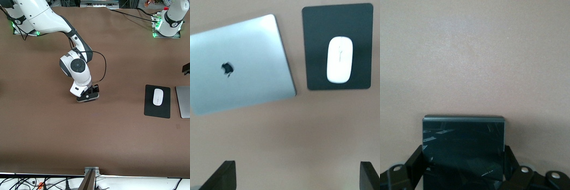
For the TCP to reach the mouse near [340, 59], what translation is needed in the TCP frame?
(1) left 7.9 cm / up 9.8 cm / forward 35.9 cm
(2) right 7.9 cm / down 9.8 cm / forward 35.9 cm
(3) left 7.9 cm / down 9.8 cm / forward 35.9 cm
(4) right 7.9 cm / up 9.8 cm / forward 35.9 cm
4
